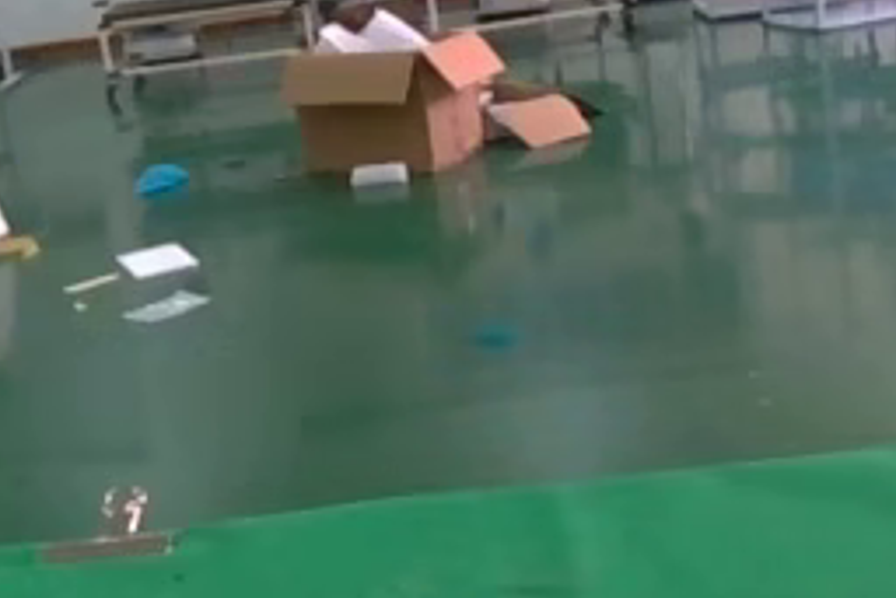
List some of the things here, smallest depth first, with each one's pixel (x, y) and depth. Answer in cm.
1. white paper sheet: [159, 260], 413.4 cm
2. open brown cardboard box: [418, 110], 419.7 cm

